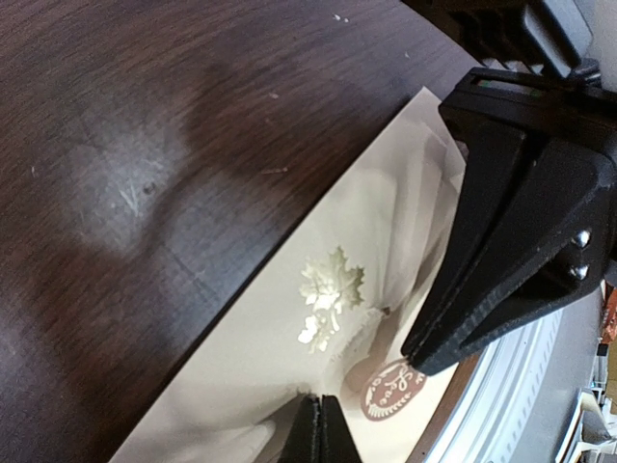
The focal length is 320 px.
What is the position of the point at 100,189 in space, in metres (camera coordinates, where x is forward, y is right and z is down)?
(0.067, -0.053, -0.013)

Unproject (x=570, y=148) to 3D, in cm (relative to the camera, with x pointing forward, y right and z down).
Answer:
(6.3, 6.4, -2.4)

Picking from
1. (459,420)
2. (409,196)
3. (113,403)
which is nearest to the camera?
(113,403)

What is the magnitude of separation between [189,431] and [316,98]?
0.370 feet

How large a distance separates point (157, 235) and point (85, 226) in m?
0.019

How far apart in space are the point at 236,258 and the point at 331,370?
0.160 ft

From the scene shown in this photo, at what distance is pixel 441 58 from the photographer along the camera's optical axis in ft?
0.527

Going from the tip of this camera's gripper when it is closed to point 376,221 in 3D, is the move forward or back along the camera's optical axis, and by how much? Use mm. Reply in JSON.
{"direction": "forward", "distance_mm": 24}

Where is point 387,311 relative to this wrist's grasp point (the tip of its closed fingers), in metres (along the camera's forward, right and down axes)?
(0.024, 0.025, -0.027)

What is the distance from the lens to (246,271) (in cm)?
8.9

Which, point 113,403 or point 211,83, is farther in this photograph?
point 211,83

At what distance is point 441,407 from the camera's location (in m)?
0.140

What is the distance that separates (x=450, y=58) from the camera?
168mm

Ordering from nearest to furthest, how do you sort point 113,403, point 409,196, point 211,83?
point 113,403 < point 211,83 < point 409,196

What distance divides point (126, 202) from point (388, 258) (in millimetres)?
89

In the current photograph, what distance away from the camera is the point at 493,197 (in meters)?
0.080

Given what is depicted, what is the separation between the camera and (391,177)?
0.124 meters

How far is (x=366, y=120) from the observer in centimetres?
12.0

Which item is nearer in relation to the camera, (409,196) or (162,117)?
(162,117)

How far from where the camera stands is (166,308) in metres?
0.075

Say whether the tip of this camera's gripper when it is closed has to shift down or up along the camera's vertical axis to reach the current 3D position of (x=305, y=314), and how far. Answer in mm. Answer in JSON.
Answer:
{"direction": "up", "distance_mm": 30}

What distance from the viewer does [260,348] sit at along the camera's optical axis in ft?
0.291

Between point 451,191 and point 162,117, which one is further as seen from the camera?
point 451,191

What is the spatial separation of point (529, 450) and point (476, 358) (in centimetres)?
19.1

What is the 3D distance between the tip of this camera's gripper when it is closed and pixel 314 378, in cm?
1.0

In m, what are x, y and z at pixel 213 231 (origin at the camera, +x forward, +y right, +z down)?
(0.084, -0.028, -0.002)
